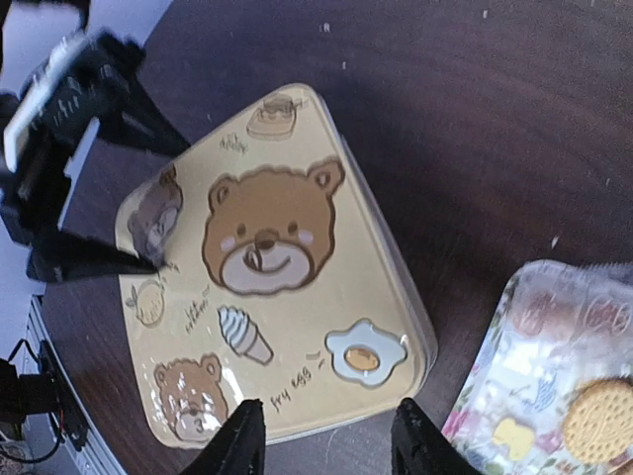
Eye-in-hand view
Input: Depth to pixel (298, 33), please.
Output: 27.6cm.
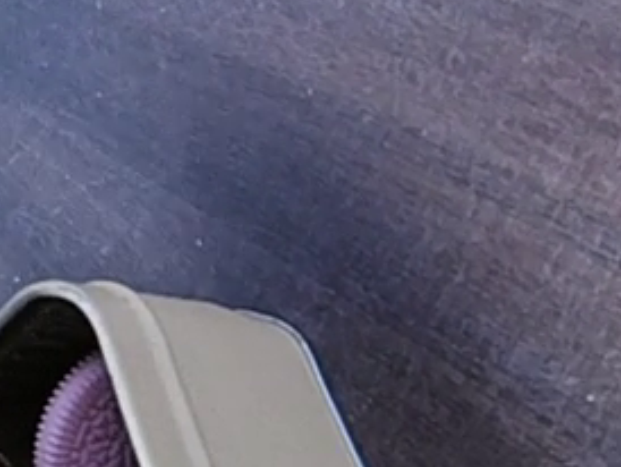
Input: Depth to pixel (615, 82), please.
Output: 13.5cm.
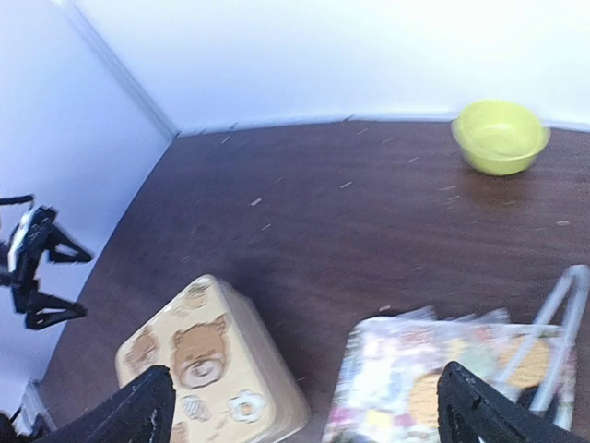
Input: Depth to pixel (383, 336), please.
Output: 27.1cm.
